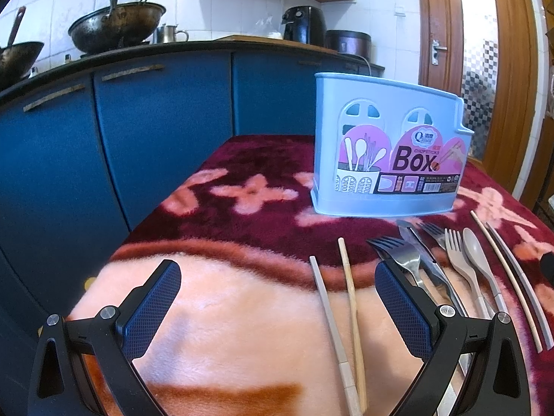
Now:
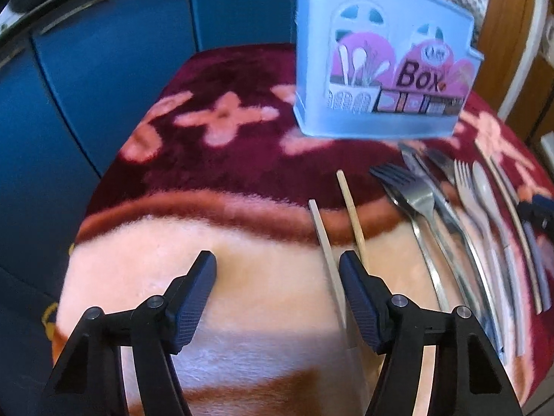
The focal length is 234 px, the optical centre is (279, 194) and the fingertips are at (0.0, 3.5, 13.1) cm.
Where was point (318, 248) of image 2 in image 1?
[315, 292]
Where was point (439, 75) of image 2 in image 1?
[431, 156]
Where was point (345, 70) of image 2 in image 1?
[350, 158]
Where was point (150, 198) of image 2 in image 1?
[184, 241]
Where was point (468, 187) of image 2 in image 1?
[458, 250]
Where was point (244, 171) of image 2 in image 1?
[263, 234]
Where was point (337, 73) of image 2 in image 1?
[343, 161]
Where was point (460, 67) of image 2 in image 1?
[452, 146]
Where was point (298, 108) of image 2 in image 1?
[314, 191]
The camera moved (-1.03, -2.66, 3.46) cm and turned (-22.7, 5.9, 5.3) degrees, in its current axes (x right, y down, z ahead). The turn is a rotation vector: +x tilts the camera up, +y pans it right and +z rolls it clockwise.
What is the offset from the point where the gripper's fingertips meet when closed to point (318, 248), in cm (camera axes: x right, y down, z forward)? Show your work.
Match in image 1: (315, 292)
Lens distortion: too large to triangulate
Depth by eye ≈ 12.3 cm
Right of the camera = (x - centre x) · depth / focal length = (318 - 279) · 12.3 / 234 = 2.1 cm
Down from the camera = (y - centre y) · depth / focal length = (248 - 194) · 12.3 / 234 = 2.8 cm
Offset = (right, down, depth) - fingertips = (2.1, 2.8, 12.3) - (0.0, 3.5, 13.1) = (2.1, -0.7, -0.8) cm
Is that point where the fingertips would close? maybe
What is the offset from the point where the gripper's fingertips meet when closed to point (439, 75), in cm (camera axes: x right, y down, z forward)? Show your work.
Match in image 1: (431, 156)
Lens distortion: too large to triangulate
Depth by eye ≈ 14.5 cm
Right of the camera ≈ 13.7 cm
Down from the camera ≈ -10.2 cm
Offset = (right, down, depth) - fingertips = (13.7, -10.2, 14.5) - (0.0, 3.5, 13.1) = (13.7, -13.7, 1.4) cm
Is that point where the fingertips would close? no
